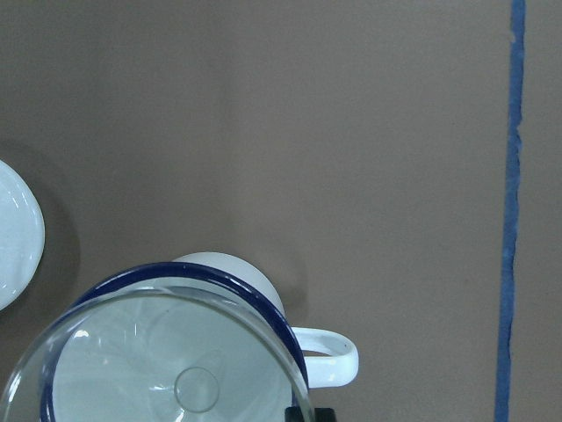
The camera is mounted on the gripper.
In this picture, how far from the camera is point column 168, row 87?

26.0 cm.

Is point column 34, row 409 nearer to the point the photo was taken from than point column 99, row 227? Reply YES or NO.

YES.

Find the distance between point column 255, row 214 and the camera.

26.2 cm.

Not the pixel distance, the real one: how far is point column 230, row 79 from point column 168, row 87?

4.0 cm.

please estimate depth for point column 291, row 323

26.4 cm.

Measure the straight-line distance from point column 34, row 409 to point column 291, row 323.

14.5 cm.

